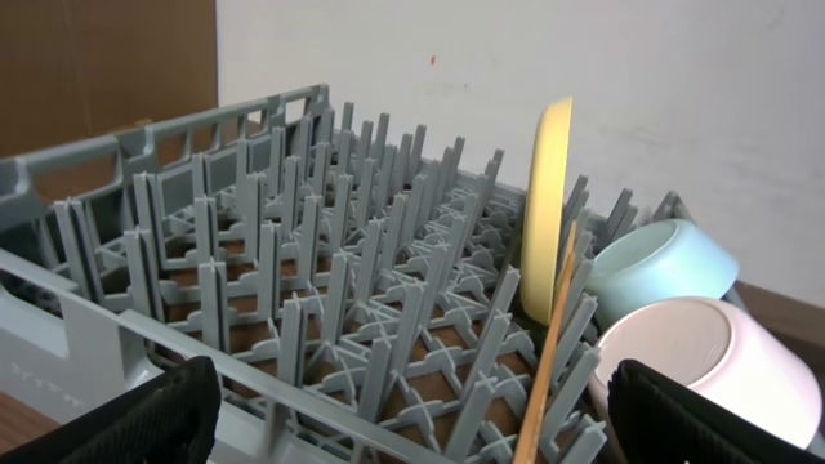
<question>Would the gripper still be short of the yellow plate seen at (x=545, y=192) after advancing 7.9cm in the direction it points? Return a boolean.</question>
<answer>true</answer>
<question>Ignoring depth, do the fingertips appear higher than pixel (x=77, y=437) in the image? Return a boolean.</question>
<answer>True.</answer>
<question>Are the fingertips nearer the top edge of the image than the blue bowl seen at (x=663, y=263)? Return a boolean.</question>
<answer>False.</answer>
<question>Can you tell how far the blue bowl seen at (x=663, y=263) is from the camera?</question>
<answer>30.4cm from the camera.</answer>
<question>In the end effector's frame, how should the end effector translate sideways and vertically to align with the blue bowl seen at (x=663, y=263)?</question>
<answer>Shift 18.1cm to the right and 8.2cm down.</answer>
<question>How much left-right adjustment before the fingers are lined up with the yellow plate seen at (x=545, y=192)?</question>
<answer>Looks like 8.0cm to the right.</answer>
